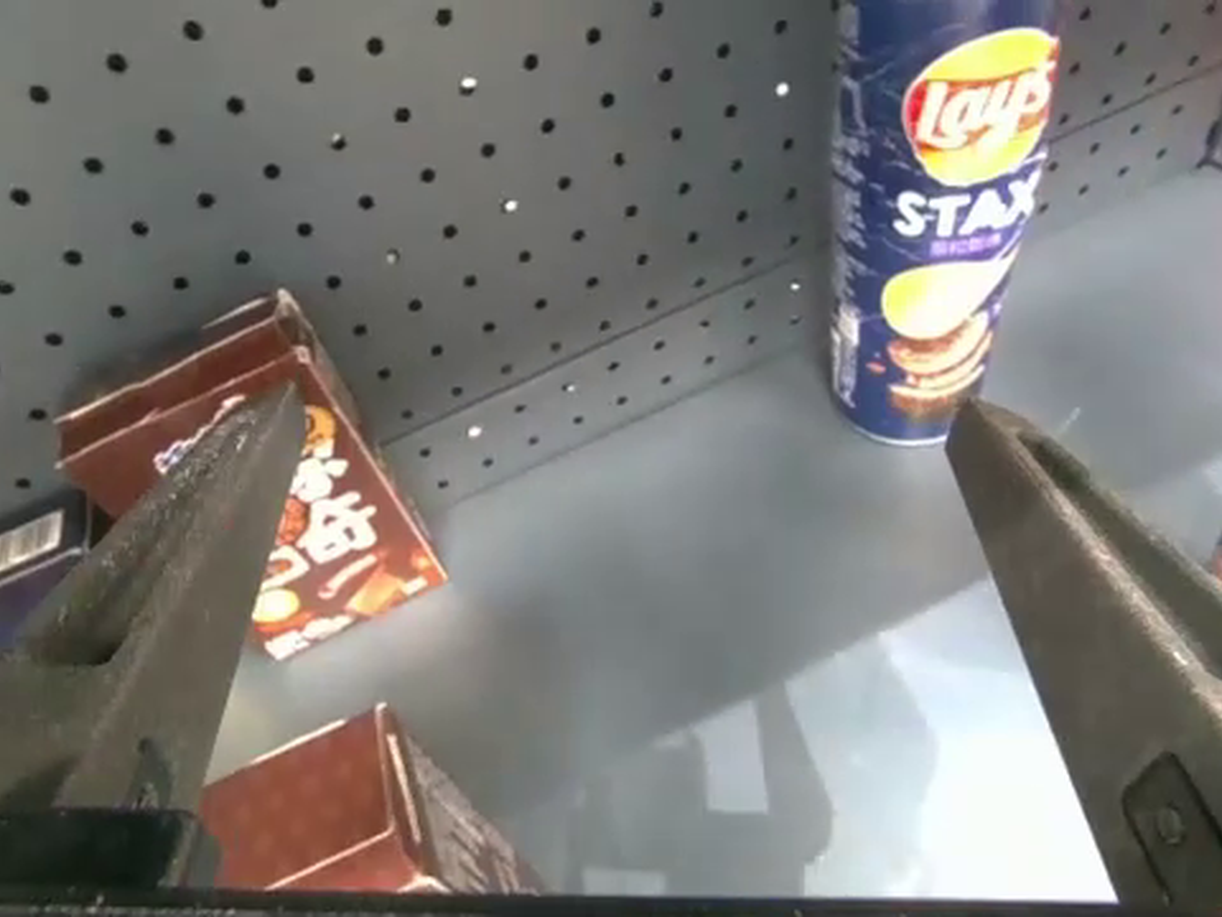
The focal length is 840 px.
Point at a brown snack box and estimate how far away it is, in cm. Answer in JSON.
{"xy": [352, 561], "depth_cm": 36.2}
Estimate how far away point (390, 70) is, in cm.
27.8
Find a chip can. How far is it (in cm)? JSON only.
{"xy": [948, 85], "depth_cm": 25.6}
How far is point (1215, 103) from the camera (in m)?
0.434
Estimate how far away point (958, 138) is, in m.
0.268
